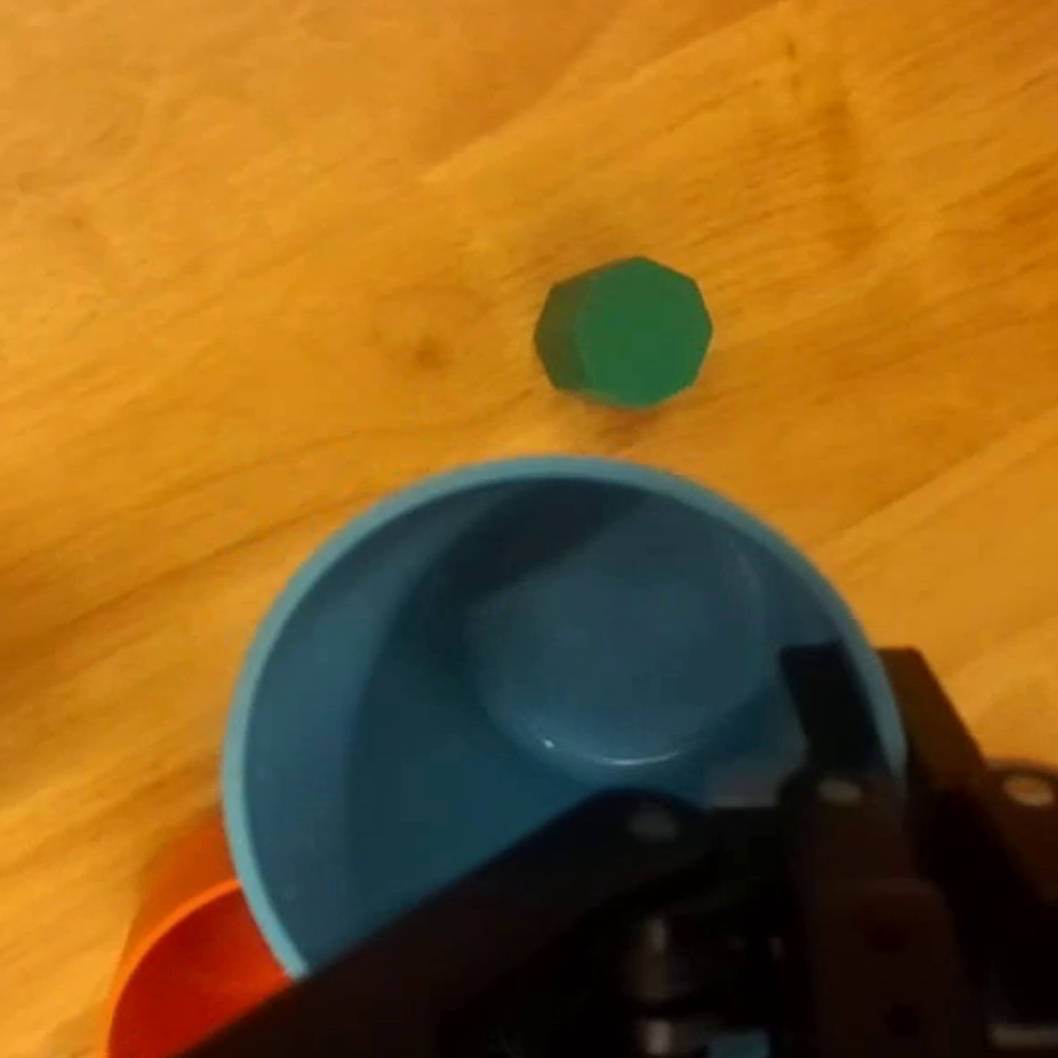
[INFO] the blue cup seen at (519,641) camera range: 23.2 cm
[INFO] lens-to-green block seen at (623,338) distance: 34.5 cm
[INFO] width of the green block seen at (623,338): 4.6 cm
